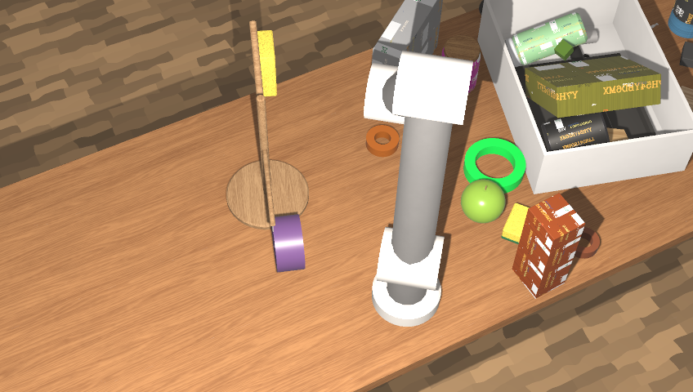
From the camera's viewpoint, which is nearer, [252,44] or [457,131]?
[252,44]

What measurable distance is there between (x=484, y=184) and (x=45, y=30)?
2011 millimetres

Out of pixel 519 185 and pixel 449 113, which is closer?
pixel 449 113

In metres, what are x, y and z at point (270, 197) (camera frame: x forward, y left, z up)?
(1.842, 0.129, -0.002)

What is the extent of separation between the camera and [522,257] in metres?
1.90

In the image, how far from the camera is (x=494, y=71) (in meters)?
2.19

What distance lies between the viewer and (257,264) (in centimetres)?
195.3

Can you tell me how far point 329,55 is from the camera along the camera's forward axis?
3.45 m

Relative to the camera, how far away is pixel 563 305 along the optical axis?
2.95 metres

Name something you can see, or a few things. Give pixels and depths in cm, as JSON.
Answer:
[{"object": "box", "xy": [547, 245], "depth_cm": 179.2}]

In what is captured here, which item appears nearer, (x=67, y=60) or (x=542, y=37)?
(x=542, y=37)

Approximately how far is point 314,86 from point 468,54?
1.039 ft

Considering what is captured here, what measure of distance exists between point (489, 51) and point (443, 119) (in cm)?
73.7

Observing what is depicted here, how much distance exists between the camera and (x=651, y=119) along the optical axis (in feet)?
7.07

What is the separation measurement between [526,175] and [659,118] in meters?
0.30

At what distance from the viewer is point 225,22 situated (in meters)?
3.53

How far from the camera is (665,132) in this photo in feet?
6.98

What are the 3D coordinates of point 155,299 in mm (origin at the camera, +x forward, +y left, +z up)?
(1908, 333, -180)
